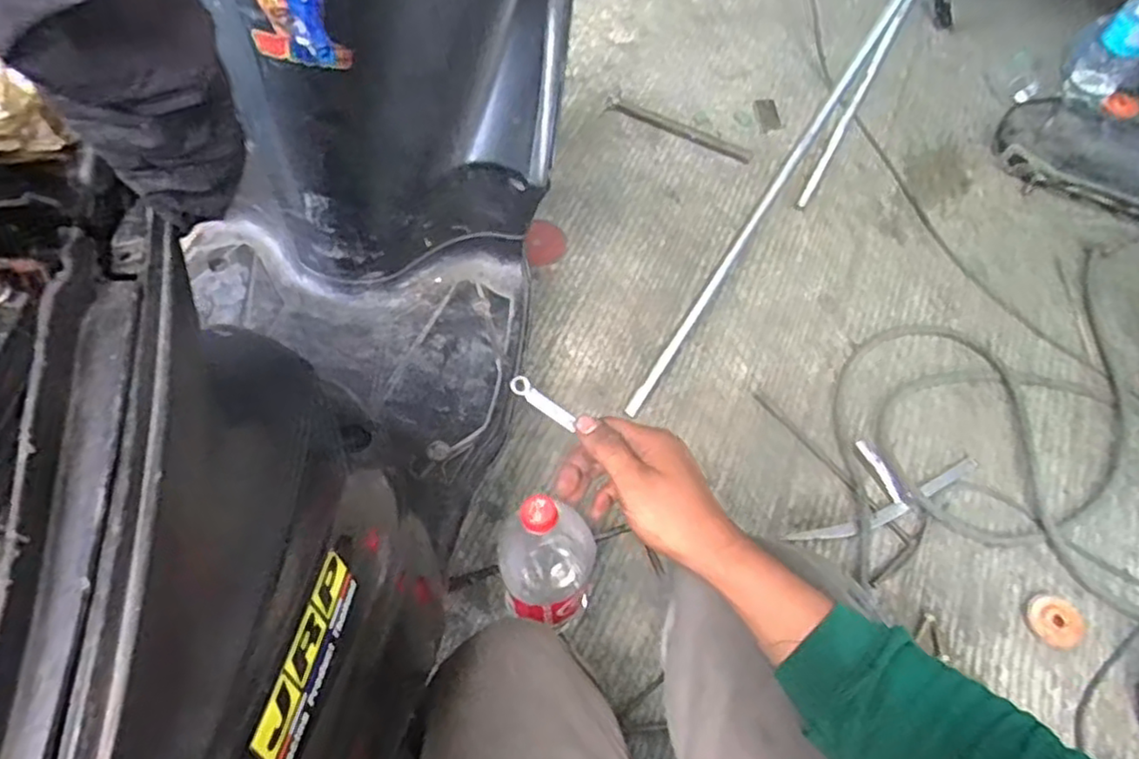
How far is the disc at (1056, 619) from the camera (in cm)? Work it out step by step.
Edge pixels: (1025, 622), (1086, 622)
Real span ~ 7.8 cm
Apparent span = 1086 - 1025 = 61 px
Focal length ~ 690 px
Depth = focal length * real span / apparent span = 690 * 7.8 / 61 = 88.2 cm
